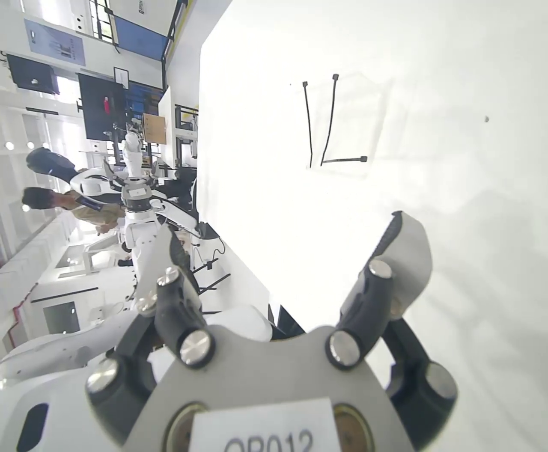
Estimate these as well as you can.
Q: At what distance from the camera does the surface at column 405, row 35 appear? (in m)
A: 0.17
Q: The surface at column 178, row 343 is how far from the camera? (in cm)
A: 6
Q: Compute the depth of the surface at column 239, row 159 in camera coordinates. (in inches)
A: 18
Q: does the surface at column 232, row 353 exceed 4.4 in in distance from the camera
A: no
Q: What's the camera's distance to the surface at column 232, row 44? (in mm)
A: 449
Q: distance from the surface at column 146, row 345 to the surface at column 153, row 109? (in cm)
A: 493
